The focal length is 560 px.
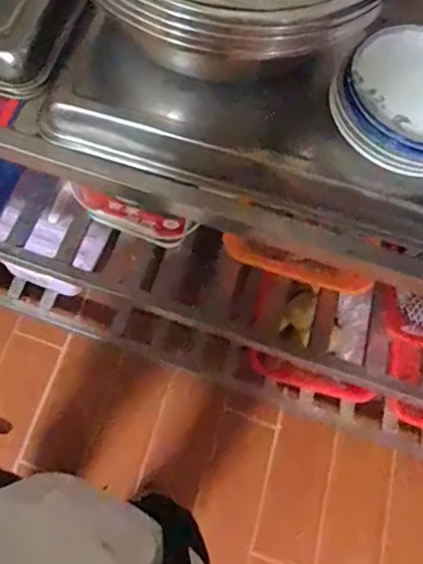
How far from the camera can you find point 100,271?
1.191 m

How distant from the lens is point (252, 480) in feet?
4.600

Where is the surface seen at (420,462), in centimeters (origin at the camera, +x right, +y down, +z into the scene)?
(50.2, 42.2, 153.0)

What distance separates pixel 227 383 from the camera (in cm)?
144.7

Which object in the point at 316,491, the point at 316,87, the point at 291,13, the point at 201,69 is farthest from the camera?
the point at 316,491

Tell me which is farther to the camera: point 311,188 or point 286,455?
point 286,455

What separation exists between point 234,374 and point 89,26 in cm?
100.8

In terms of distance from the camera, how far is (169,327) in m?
1.458

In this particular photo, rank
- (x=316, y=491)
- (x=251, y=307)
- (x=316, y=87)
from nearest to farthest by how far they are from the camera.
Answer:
(x=316, y=87)
(x=251, y=307)
(x=316, y=491)

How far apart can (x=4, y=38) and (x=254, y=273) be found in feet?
2.848

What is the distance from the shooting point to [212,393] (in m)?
1.456

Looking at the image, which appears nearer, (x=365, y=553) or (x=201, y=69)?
(x=201, y=69)

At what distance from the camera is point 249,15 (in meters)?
0.466

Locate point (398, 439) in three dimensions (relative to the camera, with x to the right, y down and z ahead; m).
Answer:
(0.420, 0.344, 1.414)

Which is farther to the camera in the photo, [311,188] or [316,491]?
[316,491]

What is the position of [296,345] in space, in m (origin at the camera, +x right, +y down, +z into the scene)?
(0.188, 0.133, 1.344)

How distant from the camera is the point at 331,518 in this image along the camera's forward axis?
1.515 m

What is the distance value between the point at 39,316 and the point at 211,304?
447mm

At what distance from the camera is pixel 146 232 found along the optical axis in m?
0.982

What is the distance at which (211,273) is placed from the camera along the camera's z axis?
4.477ft

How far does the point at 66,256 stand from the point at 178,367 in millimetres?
532

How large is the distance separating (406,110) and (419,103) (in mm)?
17

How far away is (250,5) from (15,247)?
2.316ft
